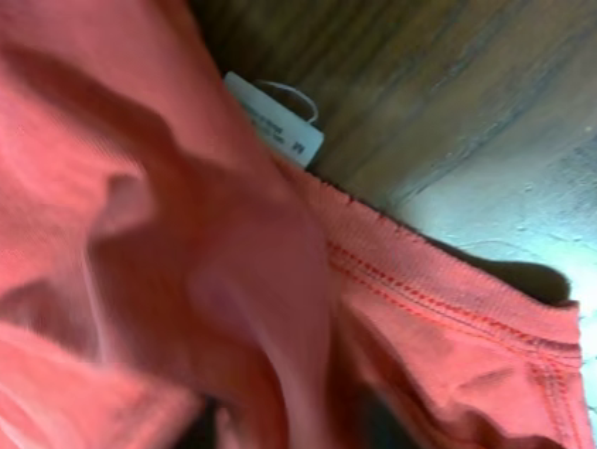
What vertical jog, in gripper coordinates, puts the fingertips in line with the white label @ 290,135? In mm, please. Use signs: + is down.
-48
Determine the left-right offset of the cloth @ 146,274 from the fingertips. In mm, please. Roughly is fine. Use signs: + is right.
-34
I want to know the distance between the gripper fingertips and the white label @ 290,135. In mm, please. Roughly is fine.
74
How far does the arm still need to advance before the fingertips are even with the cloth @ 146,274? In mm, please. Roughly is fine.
25
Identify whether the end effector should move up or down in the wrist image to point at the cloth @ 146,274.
up
